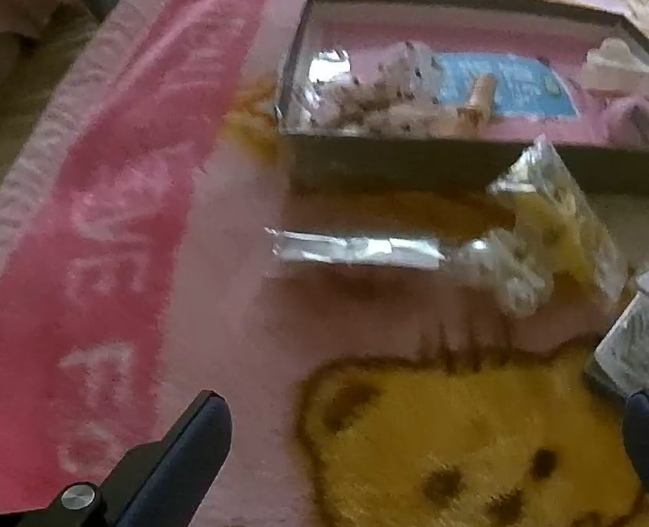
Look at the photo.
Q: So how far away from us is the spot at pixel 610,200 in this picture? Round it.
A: It's about 25 cm away.
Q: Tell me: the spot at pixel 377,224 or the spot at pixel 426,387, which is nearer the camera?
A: The spot at pixel 426,387, I think.
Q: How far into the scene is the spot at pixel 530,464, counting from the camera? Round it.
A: About 16 cm from the camera.
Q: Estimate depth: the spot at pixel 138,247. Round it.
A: Roughly 25 cm from the viewpoint.
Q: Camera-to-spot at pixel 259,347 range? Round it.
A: About 20 cm.
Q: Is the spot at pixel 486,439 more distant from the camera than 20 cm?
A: no
